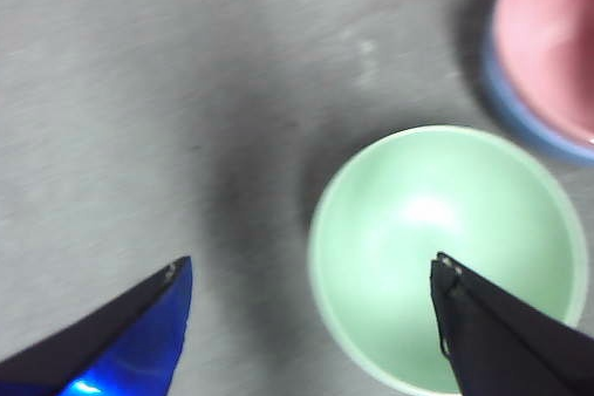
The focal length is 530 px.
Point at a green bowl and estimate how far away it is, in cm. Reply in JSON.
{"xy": [422, 212], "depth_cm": 36.9}
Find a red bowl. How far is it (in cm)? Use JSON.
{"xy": [593, 35], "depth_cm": 39.3}
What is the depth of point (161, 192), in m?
0.392
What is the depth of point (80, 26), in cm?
43.6
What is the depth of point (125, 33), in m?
0.432
